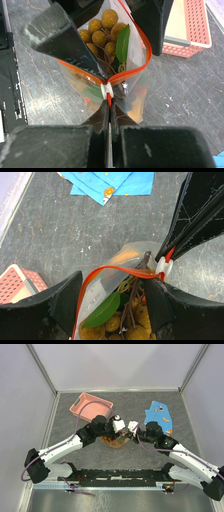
<question>Euclidean distance, fingertips → the green leaf at (x=101, y=310) in centimeters?</question>
<answer>About 3.9 centimetres from the green leaf at (x=101, y=310).</answer>
